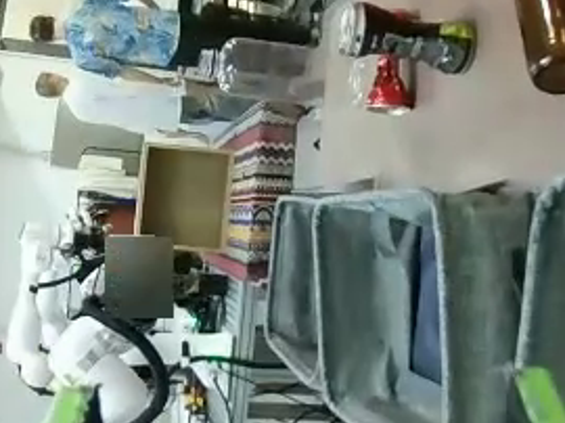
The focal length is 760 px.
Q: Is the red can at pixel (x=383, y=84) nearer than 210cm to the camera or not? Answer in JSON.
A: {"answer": true}
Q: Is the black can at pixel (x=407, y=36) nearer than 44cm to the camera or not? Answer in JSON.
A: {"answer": false}
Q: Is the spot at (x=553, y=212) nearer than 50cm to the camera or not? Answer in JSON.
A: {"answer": true}
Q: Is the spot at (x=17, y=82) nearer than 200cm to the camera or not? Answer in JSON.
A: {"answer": false}
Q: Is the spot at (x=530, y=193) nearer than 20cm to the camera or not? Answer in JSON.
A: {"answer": false}
